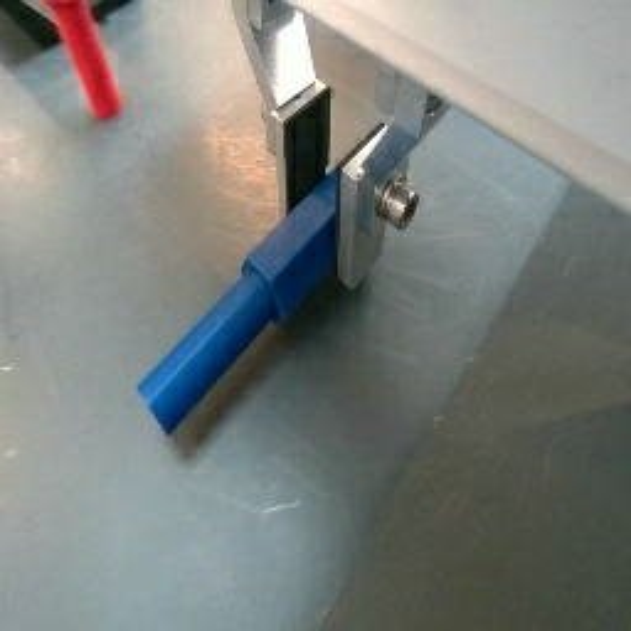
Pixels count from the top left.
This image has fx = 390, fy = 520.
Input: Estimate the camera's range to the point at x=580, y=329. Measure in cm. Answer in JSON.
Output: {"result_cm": 10.7}
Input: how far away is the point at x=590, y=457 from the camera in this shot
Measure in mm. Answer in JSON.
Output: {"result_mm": 82}
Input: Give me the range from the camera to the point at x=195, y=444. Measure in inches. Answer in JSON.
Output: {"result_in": 5.0}
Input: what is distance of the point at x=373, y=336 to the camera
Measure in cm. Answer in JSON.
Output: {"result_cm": 14.4}
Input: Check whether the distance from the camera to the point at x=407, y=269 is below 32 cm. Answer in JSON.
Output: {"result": true}
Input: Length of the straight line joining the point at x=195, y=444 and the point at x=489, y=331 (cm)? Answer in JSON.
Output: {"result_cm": 11.0}
